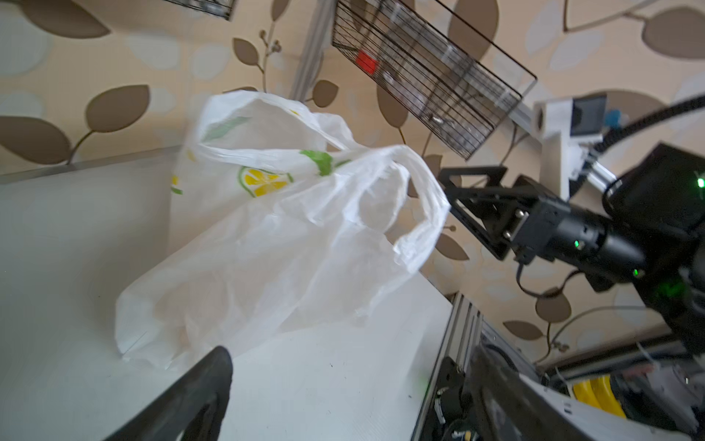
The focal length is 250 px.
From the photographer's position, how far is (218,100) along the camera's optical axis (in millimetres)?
224

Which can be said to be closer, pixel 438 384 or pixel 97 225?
pixel 97 225

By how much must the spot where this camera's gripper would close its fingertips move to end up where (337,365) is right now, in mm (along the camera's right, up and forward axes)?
(-24, -187, 336)

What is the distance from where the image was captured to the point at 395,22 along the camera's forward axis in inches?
20.91

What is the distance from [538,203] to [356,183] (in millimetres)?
163

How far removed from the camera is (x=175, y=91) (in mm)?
493

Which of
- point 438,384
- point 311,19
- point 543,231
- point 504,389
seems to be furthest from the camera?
point 311,19

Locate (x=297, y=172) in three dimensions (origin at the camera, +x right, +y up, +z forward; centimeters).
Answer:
(-5.1, 4.1, 22.8)

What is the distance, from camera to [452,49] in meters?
0.50

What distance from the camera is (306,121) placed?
24.4 centimetres

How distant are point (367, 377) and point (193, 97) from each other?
0.64 metres

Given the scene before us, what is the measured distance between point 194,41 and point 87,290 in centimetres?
42.8

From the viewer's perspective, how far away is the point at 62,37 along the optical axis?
33.8cm

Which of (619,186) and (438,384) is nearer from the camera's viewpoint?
(619,186)

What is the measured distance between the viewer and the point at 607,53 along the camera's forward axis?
0.41m

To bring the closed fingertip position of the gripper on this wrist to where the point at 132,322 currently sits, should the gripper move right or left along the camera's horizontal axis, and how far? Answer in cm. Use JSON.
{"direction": "left", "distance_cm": 26.2}

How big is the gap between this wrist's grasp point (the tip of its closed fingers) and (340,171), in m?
0.15

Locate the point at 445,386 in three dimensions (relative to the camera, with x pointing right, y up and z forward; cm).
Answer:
(18.8, -31.2, 49.5)

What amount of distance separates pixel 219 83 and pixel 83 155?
0.28 metres

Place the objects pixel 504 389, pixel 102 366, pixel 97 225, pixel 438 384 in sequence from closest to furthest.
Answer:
pixel 504 389, pixel 102 366, pixel 97 225, pixel 438 384

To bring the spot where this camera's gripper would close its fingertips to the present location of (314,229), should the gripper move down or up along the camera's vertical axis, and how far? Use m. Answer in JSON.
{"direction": "up", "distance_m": 0.043}

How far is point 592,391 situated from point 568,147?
2.270ft

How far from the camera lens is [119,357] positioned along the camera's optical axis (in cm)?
30.9

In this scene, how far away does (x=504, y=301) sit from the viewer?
66.5 centimetres

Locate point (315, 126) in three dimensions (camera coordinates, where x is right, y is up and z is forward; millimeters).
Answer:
(-36, 88, 246)

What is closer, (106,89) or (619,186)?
(619,186)

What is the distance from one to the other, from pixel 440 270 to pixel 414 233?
1.918 ft
